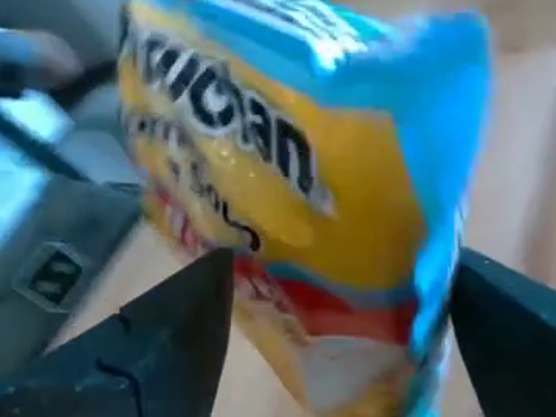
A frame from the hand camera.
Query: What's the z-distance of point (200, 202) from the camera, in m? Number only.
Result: 0.107
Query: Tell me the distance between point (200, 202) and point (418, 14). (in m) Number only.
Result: 0.376
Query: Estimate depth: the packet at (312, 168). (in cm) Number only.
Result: 8.0
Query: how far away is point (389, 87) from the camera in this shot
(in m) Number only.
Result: 0.071
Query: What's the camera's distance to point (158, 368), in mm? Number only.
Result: 67
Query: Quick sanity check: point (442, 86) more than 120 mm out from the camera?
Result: no
